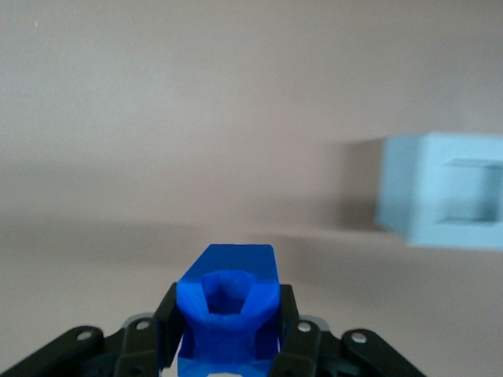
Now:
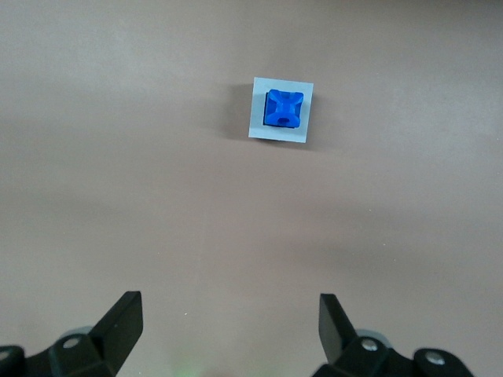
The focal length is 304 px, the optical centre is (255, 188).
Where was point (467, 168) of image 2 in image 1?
out of view
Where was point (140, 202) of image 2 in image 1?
hidden
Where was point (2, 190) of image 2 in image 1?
out of view
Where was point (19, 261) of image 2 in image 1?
out of view
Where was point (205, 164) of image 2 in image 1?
[304, 273]
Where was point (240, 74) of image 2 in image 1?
[363, 123]
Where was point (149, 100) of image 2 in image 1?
[209, 175]
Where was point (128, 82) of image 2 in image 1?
[174, 148]
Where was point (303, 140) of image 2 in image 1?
out of view
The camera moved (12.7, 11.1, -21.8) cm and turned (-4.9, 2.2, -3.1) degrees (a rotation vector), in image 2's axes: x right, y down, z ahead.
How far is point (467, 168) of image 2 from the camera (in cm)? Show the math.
Match in image 1: out of view, so can't triangulate
Depth ≈ 56.5 cm
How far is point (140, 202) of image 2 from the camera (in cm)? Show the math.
Match in image 1: hidden, so can't triangulate
Depth ≈ 57.2 cm
